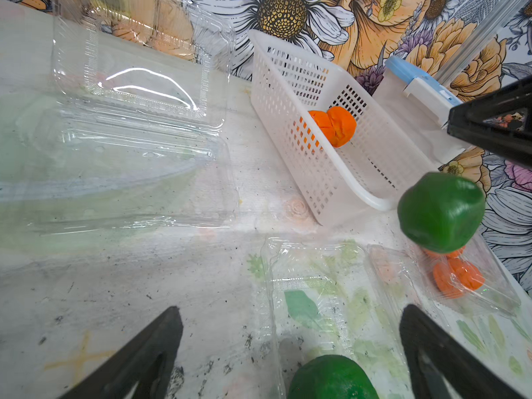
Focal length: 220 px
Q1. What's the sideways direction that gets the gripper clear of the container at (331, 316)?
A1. left

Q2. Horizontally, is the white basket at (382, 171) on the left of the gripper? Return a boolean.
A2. false

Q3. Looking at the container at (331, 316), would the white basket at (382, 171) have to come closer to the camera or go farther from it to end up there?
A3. closer

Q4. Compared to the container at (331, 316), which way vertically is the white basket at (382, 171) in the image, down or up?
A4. up

